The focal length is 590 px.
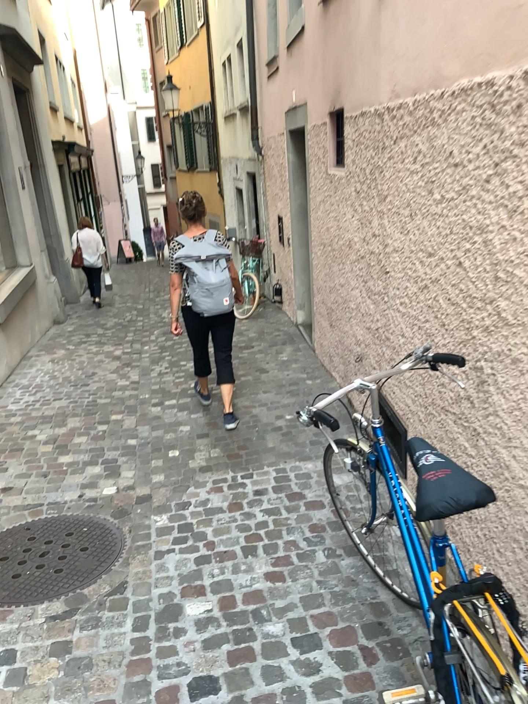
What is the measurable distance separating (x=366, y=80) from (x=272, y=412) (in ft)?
7.54

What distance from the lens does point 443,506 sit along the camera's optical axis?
45.0 inches

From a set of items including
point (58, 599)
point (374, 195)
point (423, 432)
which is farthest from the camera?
point (374, 195)

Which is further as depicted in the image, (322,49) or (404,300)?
(322,49)

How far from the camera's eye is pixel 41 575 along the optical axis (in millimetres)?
2512

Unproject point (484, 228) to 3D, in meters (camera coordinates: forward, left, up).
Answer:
(1.81, -0.68, 0.36)

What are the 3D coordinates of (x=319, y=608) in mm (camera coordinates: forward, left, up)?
(2197, -211, -987)

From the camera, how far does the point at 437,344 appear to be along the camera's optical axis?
229 cm

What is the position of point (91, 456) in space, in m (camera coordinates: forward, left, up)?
(3.74, 1.10, -0.72)

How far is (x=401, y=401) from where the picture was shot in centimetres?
291

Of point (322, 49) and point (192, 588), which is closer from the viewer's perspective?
point (192, 588)

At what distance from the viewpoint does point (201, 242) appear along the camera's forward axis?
12.4ft

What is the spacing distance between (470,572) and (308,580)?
112 cm

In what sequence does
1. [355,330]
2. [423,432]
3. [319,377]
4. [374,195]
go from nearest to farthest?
[423,432] → [374,195] → [355,330] → [319,377]

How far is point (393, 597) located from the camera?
7.34ft

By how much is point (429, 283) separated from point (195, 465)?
1.88 m

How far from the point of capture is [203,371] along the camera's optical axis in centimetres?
421

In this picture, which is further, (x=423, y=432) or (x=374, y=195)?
(x=374, y=195)

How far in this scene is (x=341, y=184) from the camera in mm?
3799

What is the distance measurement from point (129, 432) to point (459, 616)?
10.4ft

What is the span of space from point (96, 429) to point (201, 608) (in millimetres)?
2226

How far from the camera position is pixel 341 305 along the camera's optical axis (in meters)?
4.09

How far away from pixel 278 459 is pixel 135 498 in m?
0.88
